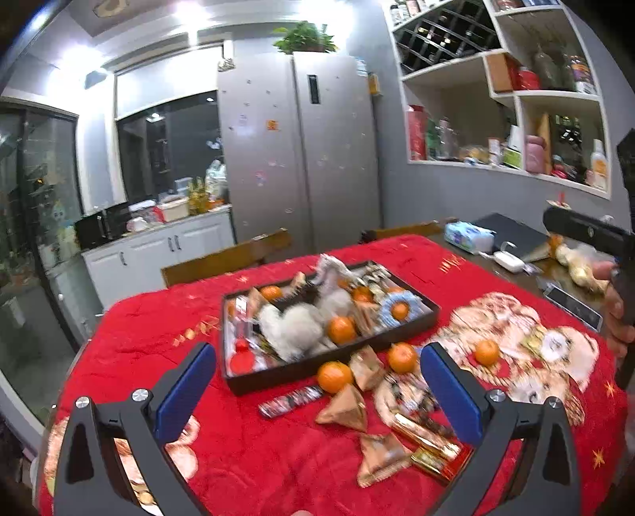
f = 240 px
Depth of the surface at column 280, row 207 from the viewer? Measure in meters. approx. 1.314m
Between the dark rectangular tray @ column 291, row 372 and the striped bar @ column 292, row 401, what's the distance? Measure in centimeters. approx. 3.7cm
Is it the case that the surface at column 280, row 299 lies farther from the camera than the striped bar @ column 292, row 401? yep
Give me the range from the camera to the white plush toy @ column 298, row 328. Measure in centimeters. approx. 29.3cm
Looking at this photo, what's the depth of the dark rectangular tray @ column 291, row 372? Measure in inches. approx. 10.9in
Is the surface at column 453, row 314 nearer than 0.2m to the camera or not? nope
